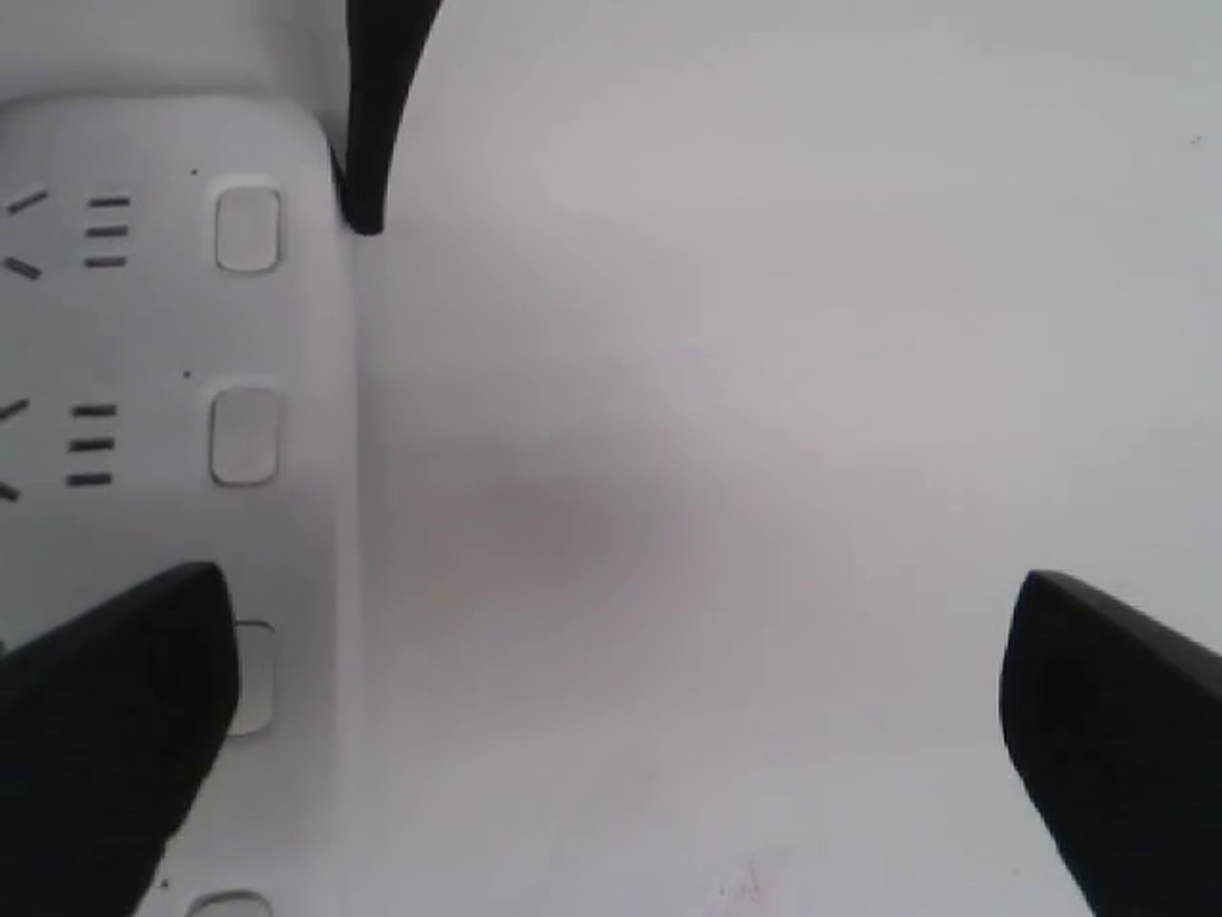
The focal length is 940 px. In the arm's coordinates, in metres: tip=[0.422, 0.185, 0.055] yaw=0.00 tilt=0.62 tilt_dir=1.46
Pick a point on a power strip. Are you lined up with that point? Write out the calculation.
Power strip: at (180, 392)
Going straight down, the gripper lands at: (580, 677)
Gap right in the image ~ -0.076 m
Gap up in the image ~ 0.050 m
Image right, in the arm's axes = (cos(yaw), sin(yaw)) = (cos(0.00), sin(0.00)) = (1.000, 0.000)
Image up, in the arm's axes = (-sin(yaw), cos(yaw)) = (0.000, 1.000)
Move = gap right * image right + gap up * image up = -0.076 * (1.000, 0.000) + 0.050 * (0.000, 1.000) = (-0.076, 0.050) m
Target = tip + move = (0.422, 0.185) + (-0.076, 0.050) = (0.346, 0.235) m
Length of the move = sqrt((-0.076)**2 + 0.050**2) = 0.091 m
Lined up (within 0.02 m)? 0.091 >= 0.02, so no
